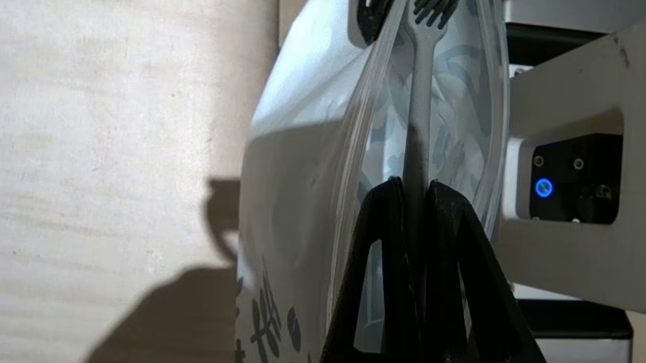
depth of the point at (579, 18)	16 inches.
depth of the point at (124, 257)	10 inches.
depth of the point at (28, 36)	10 inches.
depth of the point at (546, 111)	13 inches.
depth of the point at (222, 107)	10 inches.
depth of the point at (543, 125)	13 inches.
